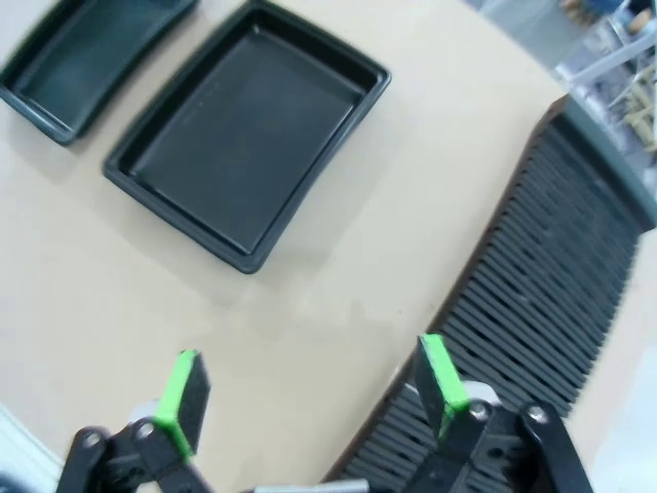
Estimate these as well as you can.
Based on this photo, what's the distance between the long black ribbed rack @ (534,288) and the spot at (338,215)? 17.5 cm
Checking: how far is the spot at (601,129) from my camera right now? 28.2 cm
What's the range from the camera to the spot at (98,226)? 24.7 cm
